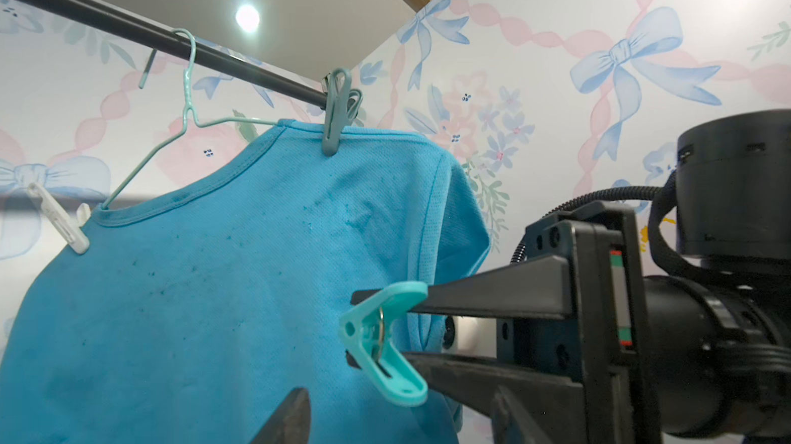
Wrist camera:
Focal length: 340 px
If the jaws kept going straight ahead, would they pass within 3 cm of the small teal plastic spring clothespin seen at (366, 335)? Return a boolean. true
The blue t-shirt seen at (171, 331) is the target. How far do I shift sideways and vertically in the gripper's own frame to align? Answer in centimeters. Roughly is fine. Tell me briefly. It's 17 cm left and 10 cm down.
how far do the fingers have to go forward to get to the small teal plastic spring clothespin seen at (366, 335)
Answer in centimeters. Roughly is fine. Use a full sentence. Looking down the gripper's axis, the fingertips are behind the small teal plastic spring clothespin seen at (366, 335) by 2 cm.
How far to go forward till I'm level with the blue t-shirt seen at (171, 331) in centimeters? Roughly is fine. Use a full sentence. The gripper's remaining advance to be level with the blue t-shirt is 13 cm.
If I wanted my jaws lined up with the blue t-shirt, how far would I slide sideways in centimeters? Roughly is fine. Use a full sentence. The off-center distance of the blue t-shirt from the gripper centerline is 17 cm left.
